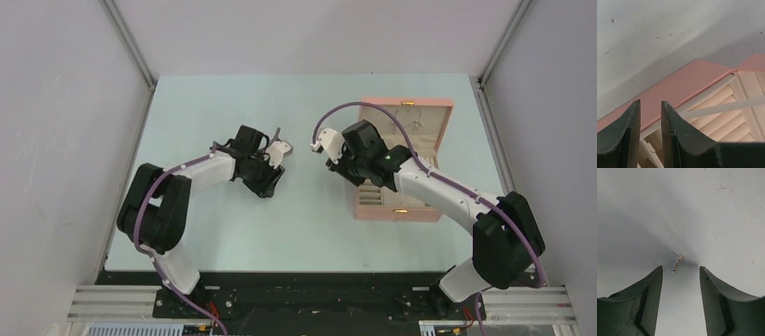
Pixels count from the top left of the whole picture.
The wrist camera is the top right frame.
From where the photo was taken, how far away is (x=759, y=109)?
0.228 meters

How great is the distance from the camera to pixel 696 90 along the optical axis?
0.197 meters

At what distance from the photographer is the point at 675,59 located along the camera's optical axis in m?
0.261

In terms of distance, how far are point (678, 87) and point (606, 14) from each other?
0.370 feet

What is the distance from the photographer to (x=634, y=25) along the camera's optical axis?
0.761 feet

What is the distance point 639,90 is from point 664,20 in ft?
0.294

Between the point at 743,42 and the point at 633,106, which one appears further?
the point at 743,42

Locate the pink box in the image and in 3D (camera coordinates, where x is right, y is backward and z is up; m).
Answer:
(681,82), at (0.000, -0.228, 0.001)

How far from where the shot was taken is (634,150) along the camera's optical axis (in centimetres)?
9.7

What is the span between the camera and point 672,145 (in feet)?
0.247

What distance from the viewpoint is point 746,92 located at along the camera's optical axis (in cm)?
21.6

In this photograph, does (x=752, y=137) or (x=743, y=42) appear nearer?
(x=752, y=137)

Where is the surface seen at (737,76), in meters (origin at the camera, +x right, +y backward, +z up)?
(0.053, -0.204, 0.007)

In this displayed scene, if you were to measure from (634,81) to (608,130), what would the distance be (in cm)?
16.3

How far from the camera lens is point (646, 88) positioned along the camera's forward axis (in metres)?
0.255

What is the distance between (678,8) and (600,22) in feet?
0.304

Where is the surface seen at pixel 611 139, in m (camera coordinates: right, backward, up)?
(-0.027, -0.077, -0.022)

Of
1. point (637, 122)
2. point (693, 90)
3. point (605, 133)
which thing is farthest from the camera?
point (693, 90)
